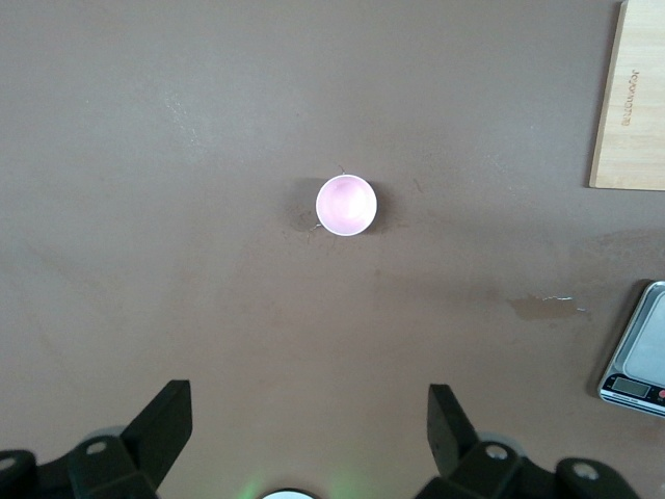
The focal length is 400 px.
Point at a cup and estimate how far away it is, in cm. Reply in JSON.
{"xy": [345, 204], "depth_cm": 55.7}
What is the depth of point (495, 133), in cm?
56.3
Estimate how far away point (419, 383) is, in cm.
64.8
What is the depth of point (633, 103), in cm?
54.0
